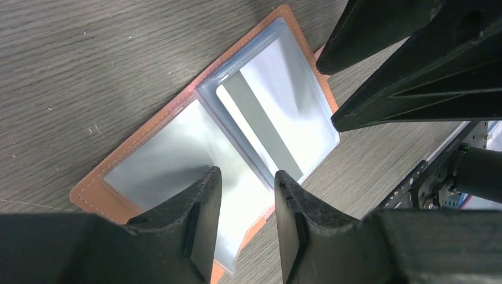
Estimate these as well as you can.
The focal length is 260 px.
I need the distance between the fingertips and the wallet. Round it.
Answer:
Approx. 1 inch.
